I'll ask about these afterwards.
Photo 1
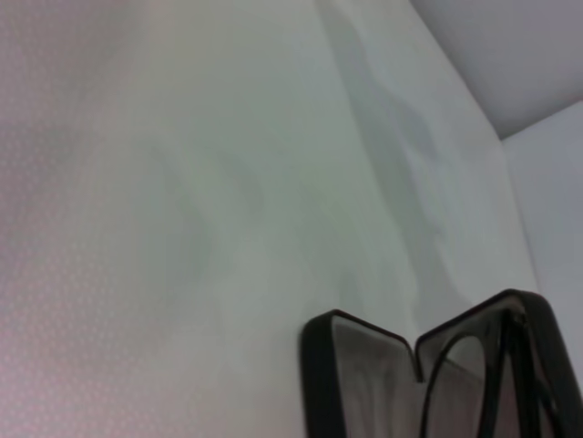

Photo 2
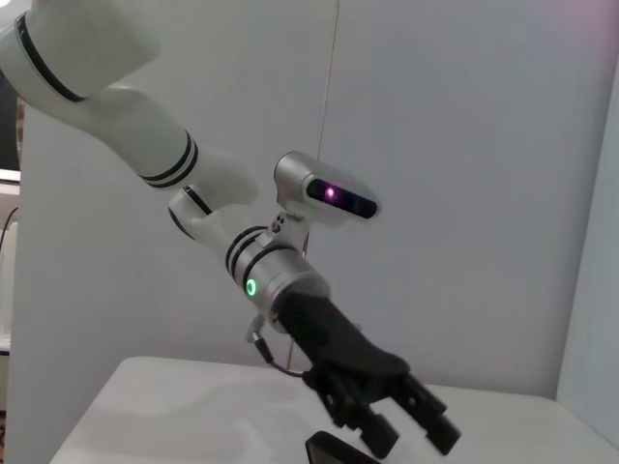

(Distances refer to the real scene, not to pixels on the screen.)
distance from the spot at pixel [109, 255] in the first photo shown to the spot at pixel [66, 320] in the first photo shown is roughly 25 mm
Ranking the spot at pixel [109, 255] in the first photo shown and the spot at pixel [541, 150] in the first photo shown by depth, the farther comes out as the spot at pixel [541, 150] in the first photo shown.
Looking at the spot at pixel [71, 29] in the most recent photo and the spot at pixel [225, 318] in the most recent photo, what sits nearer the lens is the spot at pixel [71, 29] in the most recent photo.
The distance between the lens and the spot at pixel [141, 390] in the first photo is 159 mm.
